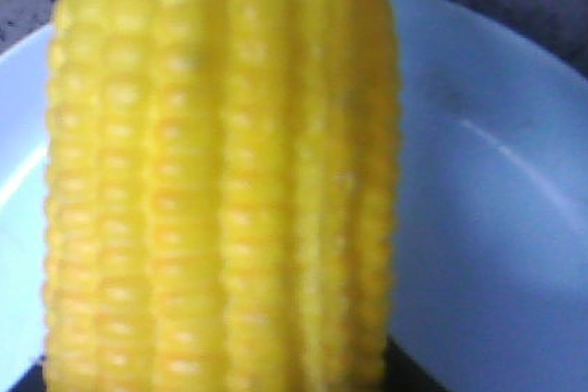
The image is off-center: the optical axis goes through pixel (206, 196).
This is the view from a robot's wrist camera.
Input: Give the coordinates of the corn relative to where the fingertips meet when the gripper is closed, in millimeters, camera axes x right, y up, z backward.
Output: -1, 46, 30
